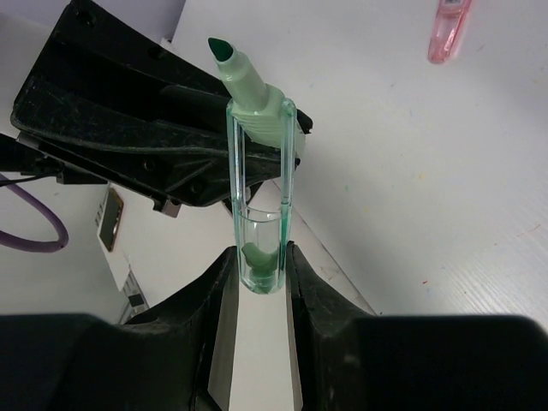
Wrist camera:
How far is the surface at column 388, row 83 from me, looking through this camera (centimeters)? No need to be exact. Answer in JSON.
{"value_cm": 35}
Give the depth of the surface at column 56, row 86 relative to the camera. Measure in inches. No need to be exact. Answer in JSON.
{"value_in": 6}
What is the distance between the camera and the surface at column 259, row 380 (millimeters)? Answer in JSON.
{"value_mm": 475}
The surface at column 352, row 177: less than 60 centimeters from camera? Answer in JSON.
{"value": true}
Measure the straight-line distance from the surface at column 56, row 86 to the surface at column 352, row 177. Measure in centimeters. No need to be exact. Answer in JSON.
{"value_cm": 30}
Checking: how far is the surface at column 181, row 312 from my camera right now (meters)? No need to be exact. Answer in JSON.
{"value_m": 0.08}
